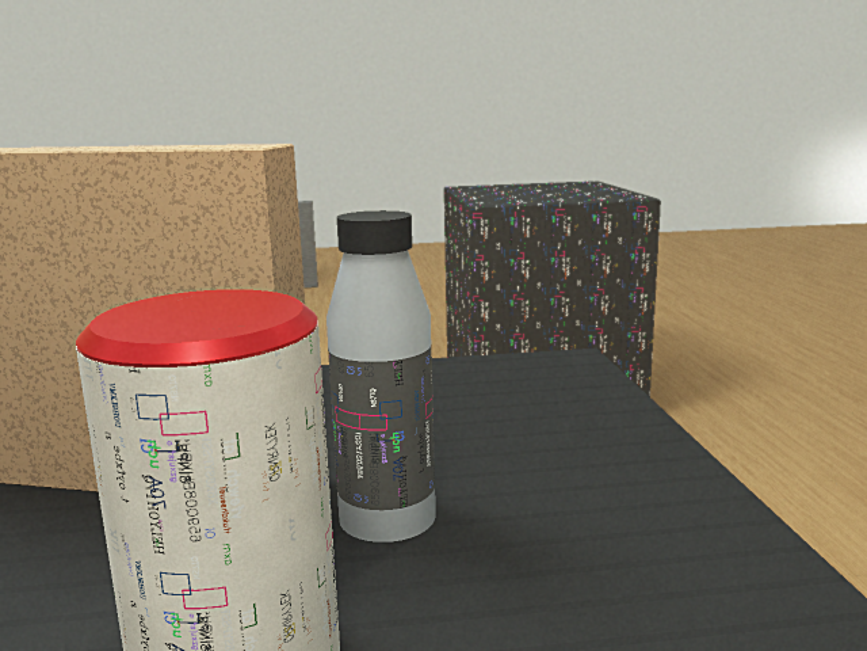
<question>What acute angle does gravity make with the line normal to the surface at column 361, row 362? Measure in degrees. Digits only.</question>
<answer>89</answer>
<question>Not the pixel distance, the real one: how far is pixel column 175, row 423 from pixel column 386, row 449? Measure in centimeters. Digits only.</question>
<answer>13</answer>
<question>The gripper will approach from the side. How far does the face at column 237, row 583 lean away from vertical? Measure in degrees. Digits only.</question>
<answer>0</answer>
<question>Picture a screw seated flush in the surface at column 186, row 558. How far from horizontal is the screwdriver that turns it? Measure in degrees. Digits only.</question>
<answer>0</answer>
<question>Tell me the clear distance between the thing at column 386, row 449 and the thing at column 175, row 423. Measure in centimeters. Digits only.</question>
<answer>5</answer>
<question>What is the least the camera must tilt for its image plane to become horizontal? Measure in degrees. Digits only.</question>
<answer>74</answer>
